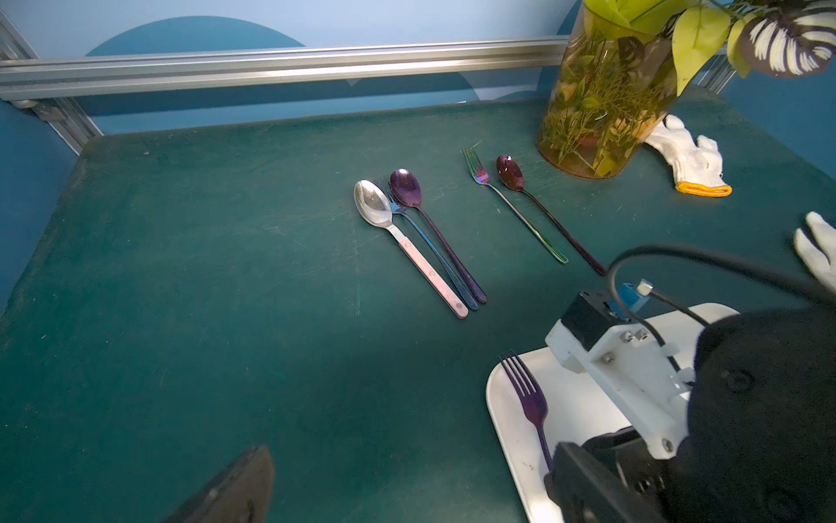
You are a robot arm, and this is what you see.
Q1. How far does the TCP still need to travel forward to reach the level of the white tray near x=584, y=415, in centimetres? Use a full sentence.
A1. The forward offset of the white tray near x=584, y=415 from the gripper's fingertips along the approach axis is 11.8 cm.

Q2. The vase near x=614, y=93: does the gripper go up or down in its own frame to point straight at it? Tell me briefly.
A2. Go up.

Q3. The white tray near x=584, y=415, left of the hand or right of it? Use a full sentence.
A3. Relative to the end effector, the white tray near x=584, y=415 falls on the right.

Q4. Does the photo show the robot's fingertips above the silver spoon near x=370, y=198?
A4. No.

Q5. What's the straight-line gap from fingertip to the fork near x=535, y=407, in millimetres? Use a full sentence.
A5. The gap from the gripper tips to the fork near x=535, y=407 is around 202 mm.

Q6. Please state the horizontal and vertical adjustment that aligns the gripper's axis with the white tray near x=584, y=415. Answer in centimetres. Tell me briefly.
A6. Go 15.3 cm to the right and 13.0 cm down.

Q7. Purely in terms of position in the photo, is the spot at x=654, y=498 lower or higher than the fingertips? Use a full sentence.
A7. The spot at x=654, y=498 is lower in the photo.

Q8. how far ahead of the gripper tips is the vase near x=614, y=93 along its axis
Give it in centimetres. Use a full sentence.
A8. In the pointing direction, the distance still to close between the jaws and the vase near x=614, y=93 is 34.6 cm.

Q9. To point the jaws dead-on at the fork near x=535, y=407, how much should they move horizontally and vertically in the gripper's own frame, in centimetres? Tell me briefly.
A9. Go 10.8 cm to the right and 12.3 cm down.

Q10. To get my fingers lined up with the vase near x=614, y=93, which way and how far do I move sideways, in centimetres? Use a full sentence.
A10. Taken left-right from the claw, the vase near x=614, y=93 is located 24.2 cm to the right.

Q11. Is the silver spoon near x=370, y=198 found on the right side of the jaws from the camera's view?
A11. No.

